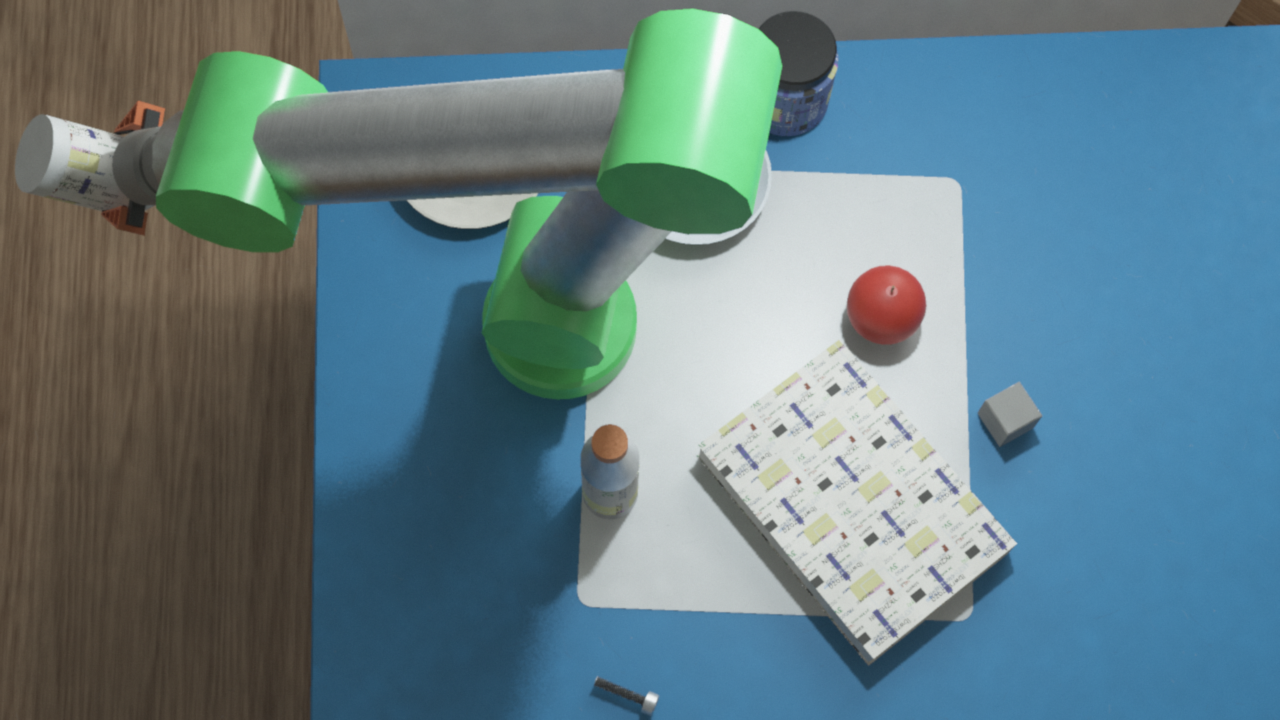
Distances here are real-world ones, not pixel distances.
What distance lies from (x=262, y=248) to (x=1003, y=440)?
678mm

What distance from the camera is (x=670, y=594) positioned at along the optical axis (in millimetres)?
1574

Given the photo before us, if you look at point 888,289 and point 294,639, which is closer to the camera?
point 888,289

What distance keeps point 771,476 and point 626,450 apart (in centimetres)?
17.4

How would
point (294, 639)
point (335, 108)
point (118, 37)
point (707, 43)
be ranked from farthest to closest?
point (118, 37), point (294, 639), point (335, 108), point (707, 43)

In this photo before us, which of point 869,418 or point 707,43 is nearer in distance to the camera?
point 707,43

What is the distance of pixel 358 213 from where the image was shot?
1.696 m

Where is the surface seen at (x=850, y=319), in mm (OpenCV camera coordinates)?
(192, -37, 1631)

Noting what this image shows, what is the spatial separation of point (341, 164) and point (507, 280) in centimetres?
25.6

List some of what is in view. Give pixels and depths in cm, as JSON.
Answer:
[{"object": "book", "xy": [854, 500], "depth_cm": 157.1}, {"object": "bottle", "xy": [69, 164], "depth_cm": 146.5}]

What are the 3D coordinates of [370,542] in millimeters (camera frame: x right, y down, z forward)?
(-240, 162, 1587)

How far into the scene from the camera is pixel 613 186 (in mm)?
1208

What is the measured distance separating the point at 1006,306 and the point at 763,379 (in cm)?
24.1

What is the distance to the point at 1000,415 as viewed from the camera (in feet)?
5.237

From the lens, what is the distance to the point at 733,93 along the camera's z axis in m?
1.186

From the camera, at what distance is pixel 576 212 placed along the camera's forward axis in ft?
4.444

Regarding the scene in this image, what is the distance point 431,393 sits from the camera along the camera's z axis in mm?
1635

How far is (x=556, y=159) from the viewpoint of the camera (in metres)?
1.231
